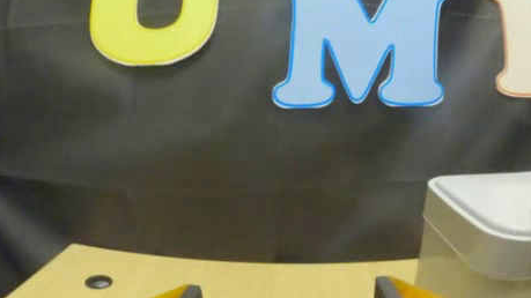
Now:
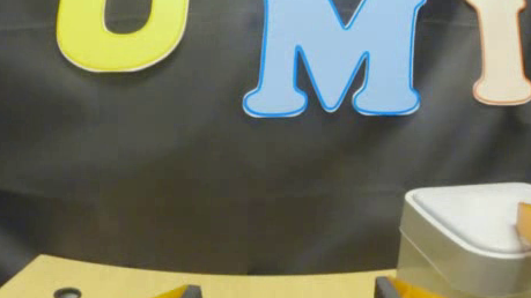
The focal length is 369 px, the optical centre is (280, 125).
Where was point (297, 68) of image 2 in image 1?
[325, 61]
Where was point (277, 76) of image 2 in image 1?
[305, 69]
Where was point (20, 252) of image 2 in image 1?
[53, 241]
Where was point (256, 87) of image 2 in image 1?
[285, 79]
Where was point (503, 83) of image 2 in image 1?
[526, 75]
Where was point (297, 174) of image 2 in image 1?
[325, 164]
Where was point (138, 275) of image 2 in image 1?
[167, 263]
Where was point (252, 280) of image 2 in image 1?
[279, 267]
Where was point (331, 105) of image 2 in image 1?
[358, 96]
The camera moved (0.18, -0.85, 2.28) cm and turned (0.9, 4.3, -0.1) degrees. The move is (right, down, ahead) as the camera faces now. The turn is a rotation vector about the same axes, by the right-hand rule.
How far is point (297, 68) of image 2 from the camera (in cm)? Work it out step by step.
Same point in image 1: (325, 61)
Lens distortion: too large to triangulate
Depth ≈ 67.2 cm
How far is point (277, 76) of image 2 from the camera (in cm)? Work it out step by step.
Same point in image 1: (305, 69)
Lens distortion: too large to triangulate
Depth ≈ 66.6 cm
